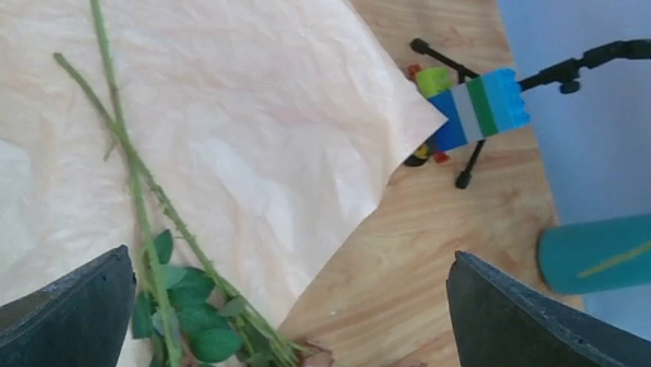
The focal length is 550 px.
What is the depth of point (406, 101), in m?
0.617
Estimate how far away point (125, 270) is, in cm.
14.1
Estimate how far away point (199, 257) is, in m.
0.423
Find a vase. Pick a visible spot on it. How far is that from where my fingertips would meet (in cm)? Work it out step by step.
Where the fingertips would meet: pixel (290, 259), depth ≈ 14.9 cm
Vase: pixel (578, 244), depth ≈ 72.1 cm
Ahead = object depth - fingertip depth = 72.1 - 14.9 = 57.2 cm
Right of the fingertips ≈ 37.6 cm
Down from the fingertips ≈ 4.8 cm
Straight-line distance = √(ahead² + right² + down²) = √(57.2² + 37.6² + 4.8²) = 68.6 cm
